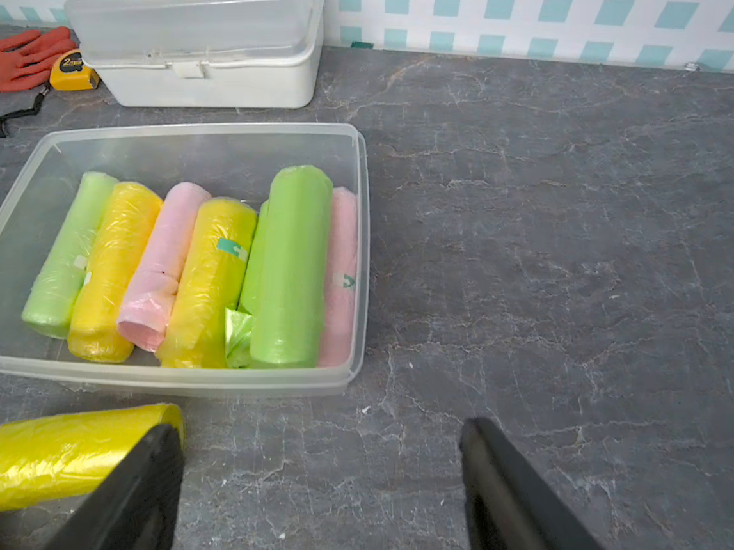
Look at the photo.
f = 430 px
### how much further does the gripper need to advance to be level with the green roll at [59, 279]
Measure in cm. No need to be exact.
24

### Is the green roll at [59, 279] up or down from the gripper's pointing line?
down

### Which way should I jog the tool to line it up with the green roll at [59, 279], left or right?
left

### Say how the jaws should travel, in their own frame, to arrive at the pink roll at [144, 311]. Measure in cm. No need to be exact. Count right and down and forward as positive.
[-13, 12, 20]

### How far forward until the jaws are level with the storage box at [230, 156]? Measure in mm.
322

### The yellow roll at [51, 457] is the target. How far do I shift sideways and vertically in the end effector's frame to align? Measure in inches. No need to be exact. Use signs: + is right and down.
[-7, 7]

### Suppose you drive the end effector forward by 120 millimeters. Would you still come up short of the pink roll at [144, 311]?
Yes.

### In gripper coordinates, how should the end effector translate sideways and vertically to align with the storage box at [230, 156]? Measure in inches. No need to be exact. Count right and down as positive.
[-3, 2]

